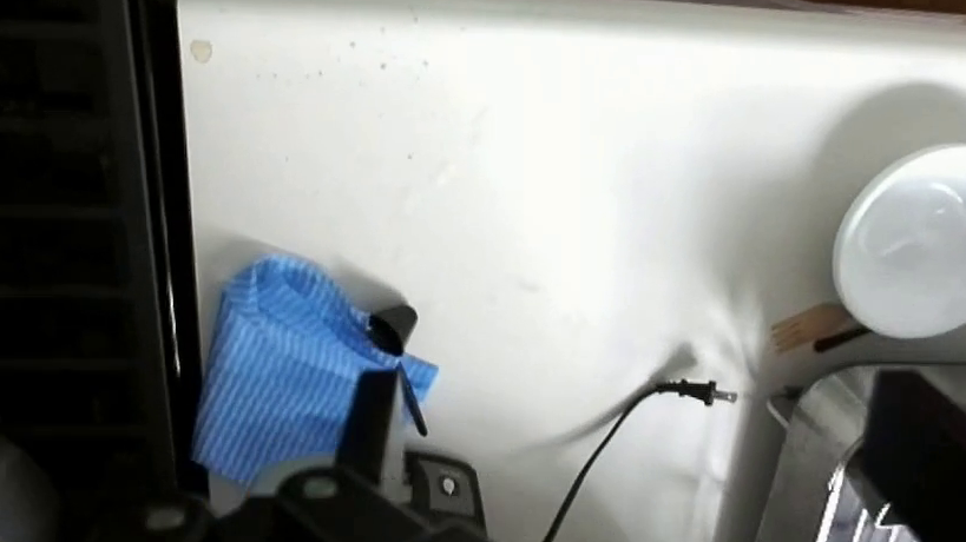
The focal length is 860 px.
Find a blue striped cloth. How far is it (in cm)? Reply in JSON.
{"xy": [278, 372], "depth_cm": 55.0}
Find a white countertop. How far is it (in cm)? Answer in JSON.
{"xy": [563, 172], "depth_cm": 54.9}
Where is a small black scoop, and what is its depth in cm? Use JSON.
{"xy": [393, 328], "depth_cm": 55.6}
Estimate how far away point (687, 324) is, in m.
0.614
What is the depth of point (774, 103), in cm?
55.3
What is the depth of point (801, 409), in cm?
60.5
